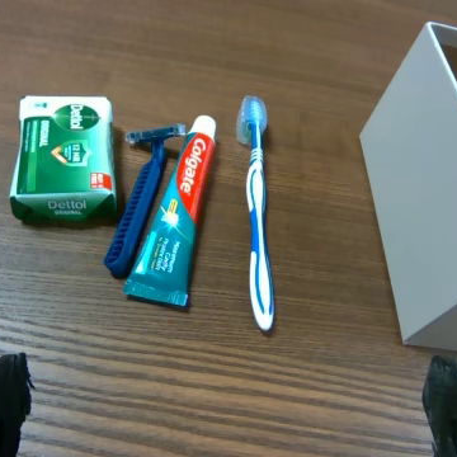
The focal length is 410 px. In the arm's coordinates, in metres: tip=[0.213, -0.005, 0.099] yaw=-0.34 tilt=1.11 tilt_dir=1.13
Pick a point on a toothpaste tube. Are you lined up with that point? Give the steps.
Toothpaste tube: pixel (156, 284)
Going straight down, the gripper lands at: (177, 454)
Offset right in the picture ≈ -0.018 m
Offset up in the picture ≈ 0.081 m
Picture right, in the arm's axes = (cos(yaw), sin(yaw)) = (cos(-0.34), sin(-0.34)) = (0.943, -0.333)
Picture up, in the arm's axes = (-sin(yaw), cos(yaw)) = (0.333, 0.943)
Move = offset right × picture right + offset up × picture up = -0.018 × (0.943, -0.333) + 0.081 × (0.333, 0.943) = (0.010, 0.082) m
New position = tip + move = (0.213, -0.005) + (0.010, 0.082) = (0.223, 0.077) m
Length of the move = √(0.010² + 0.082²) = 0.083 m
Lined up (within 0.02 m)? 0.083 ≥ 0.02, so no
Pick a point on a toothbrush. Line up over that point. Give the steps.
Toothbrush: pixel (251, 118)
Going straight down, the gripper lands at: (177, 454)
Offset right in the picture ≈ 0.035 m
Offset up in the picture ≈ 0.218 m
Picture right, in the arm's axes = (cos(yaw), sin(yaw)) = (cos(-0.34), sin(-0.34)) = (0.943, -0.333)
Picture up, in the arm's axes = (-sin(yaw), cos(yaw)) = (0.333, 0.943)
Move = offset right × picture right + offset up × picture up = 0.035 × (0.943, -0.333) + 0.218 × (0.333, 0.943) = (0.106, 0.194) m
New position = tip + move = (0.213, -0.005) + (0.106, 0.194) = (0.319, 0.189) m
Length of the move = √(0.106² + 0.194²) = 0.221 m
Lined up already (within 0.02 m)? 0.221 ≥ 0.02, so no
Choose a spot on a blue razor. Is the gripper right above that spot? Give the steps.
Blue razor: pixel (119, 258)
Going straight down, the gripper lands at: (177, 454)
Offset right in the picture ≈ -0.039 m
Offset up in the picture ≈ 0.093 m
Picture right, in the arm's axes = (cos(yaw), sin(yaw)) = (cos(-0.34), sin(-0.34)) = (0.943, -0.333)
Picture up, in the arm's axes = (-sin(yaw), cos(yaw)) = (0.333, 0.943)
Move = offset right × picture right + offset up × picture up = -0.039 × (0.943, -0.333) + 0.093 × (0.333, 0.943) = (-0.006, 0.101) m
New position = tip + move = (0.213, -0.005) + (-0.006, 0.101) = (0.207, 0.096) m
Length of the move = √((-0.006)² + 0.101²) = 0.101 m
Lined up (within 0.02 m)? 0.101 ≥ 0.02, so no
